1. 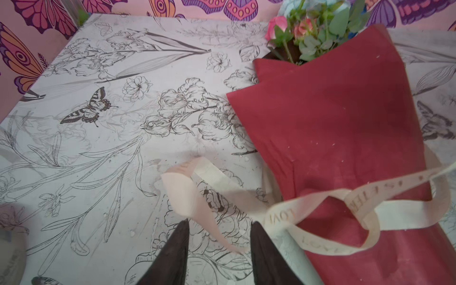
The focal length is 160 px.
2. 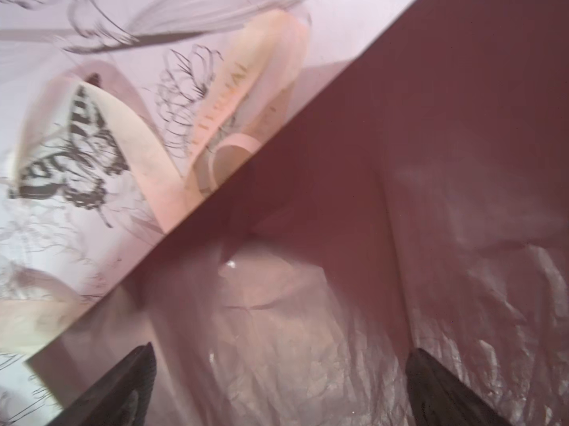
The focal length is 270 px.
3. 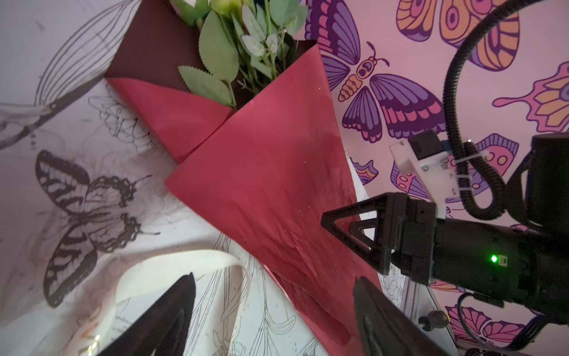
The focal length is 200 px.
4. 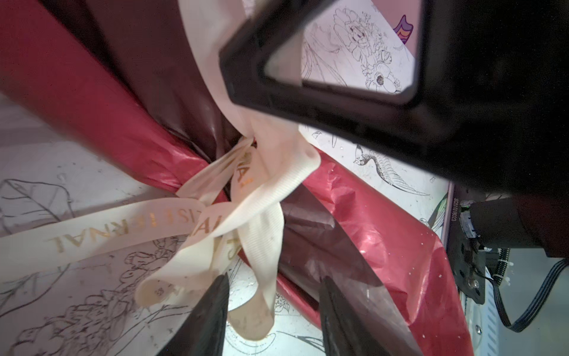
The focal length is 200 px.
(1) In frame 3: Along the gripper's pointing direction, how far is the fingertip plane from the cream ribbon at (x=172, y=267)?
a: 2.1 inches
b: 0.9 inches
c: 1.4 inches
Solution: a
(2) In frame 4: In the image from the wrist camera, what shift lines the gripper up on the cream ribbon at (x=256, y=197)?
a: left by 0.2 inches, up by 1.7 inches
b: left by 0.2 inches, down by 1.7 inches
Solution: a
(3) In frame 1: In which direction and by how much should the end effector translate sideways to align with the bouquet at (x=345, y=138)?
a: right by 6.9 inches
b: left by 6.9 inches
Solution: a
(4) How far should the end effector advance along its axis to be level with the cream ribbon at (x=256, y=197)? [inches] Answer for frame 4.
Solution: 0.3 inches
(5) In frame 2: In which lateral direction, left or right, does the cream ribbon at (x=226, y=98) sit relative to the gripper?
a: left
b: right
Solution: a
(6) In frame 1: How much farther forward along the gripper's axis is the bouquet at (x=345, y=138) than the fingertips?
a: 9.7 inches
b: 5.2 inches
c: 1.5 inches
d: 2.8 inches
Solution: b
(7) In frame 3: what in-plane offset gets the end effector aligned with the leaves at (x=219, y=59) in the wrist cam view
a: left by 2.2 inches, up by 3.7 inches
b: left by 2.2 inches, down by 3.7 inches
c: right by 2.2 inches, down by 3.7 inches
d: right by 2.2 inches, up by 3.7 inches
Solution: a
